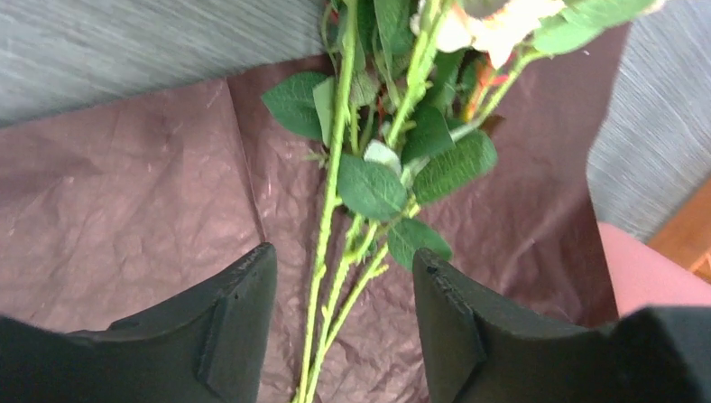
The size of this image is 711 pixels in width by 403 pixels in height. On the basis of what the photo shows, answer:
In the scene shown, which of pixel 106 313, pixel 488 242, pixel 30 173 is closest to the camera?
pixel 30 173

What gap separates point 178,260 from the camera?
196mm

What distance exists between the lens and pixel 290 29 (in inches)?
6.72

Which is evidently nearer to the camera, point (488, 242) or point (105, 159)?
point (105, 159)

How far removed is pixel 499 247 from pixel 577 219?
7.0cm

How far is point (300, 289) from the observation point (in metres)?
0.244

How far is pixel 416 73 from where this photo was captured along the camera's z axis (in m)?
0.155

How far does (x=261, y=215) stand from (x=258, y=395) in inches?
5.95

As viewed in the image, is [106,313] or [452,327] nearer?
[452,327]

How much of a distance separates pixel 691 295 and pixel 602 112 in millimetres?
145

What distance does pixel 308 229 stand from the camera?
0.224 m

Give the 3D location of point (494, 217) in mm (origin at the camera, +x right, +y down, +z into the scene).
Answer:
(104, 12, 296)

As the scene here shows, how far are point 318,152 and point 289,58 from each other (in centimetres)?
4.7

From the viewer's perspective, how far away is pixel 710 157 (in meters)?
0.412

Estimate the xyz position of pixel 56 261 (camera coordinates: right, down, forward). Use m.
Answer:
(-0.130, 0.026, 0.166)

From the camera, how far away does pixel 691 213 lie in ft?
1.421

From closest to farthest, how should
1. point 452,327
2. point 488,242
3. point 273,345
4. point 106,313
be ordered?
point 452,327, point 106,313, point 273,345, point 488,242

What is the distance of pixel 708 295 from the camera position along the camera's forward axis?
0.279 m

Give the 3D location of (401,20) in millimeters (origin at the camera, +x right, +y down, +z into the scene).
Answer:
(17, -66, 143)

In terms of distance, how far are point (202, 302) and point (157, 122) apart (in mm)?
103

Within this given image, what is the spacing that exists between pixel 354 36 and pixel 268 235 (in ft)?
0.372

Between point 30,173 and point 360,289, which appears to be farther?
point 360,289

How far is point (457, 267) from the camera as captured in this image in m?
0.305
